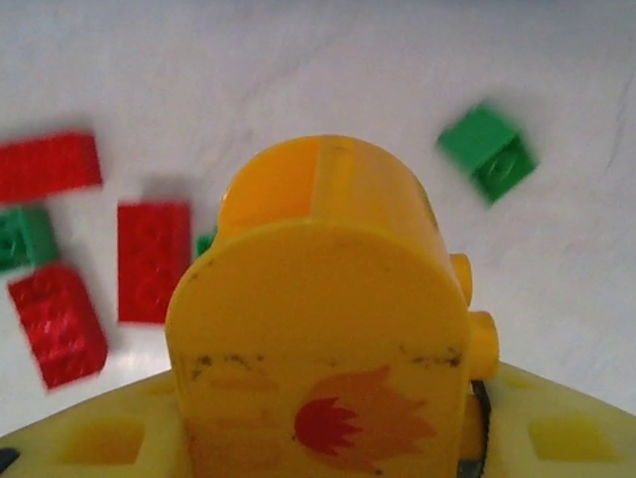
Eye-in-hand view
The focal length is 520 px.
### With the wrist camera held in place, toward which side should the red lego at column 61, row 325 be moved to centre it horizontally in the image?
right

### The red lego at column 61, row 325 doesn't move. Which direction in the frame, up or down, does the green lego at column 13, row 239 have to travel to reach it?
down

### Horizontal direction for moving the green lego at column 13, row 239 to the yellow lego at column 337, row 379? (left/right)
right

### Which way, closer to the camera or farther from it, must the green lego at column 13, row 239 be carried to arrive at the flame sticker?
closer

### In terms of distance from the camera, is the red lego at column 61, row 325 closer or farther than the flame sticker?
farther

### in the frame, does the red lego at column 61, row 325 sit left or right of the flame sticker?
left

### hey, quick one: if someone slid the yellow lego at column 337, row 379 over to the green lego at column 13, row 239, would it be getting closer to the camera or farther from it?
farther

